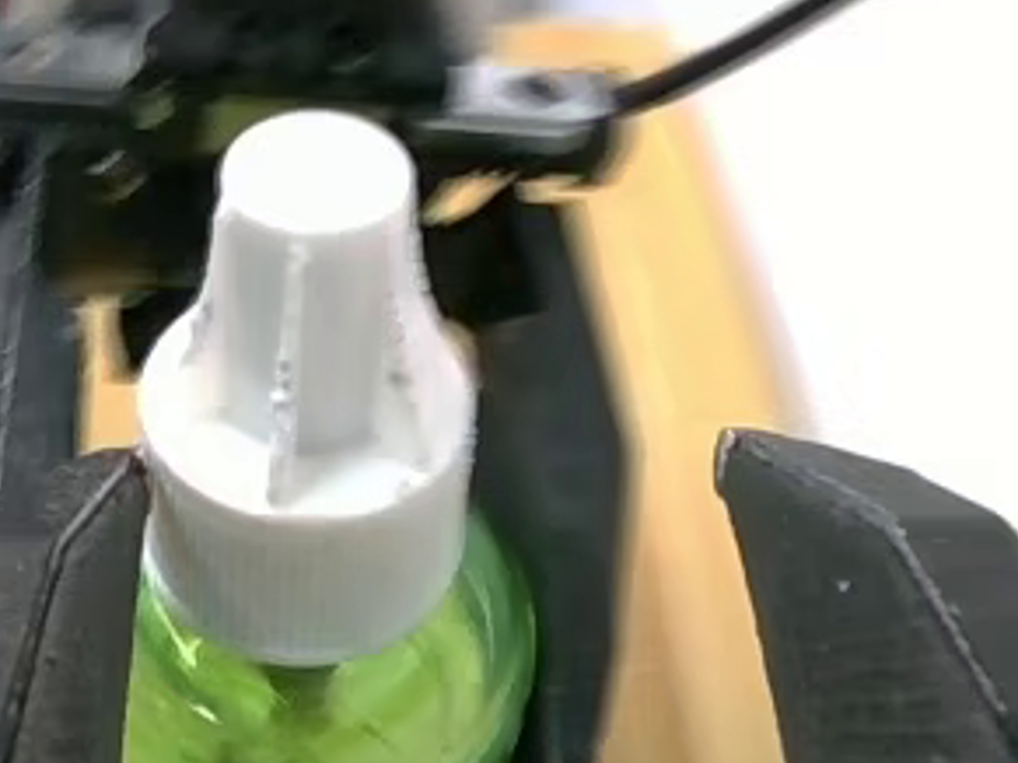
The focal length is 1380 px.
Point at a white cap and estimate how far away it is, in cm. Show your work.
Location: (306, 400)
Edges: (307, 113), (307, 663)
Apparent size = 663 - 113 = 550 px
True size ≈ 4.4 cm
Depth = focal length · true size / apparent size = 1380 · 4.4 / 550 = 11.0 cm
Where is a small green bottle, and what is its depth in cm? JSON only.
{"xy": [337, 628], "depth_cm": 11.0}
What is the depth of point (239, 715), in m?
0.117
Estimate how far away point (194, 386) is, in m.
0.108
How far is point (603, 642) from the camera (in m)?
0.136
